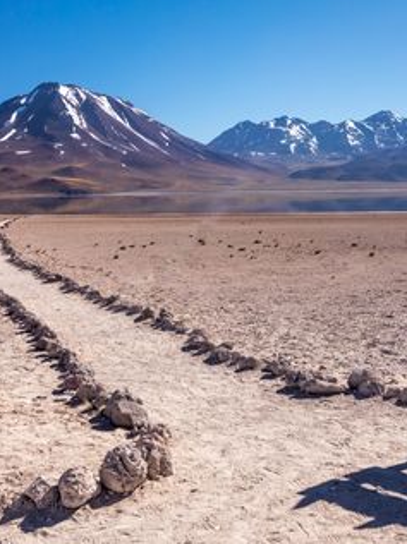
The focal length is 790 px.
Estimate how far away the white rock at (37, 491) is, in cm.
604.3
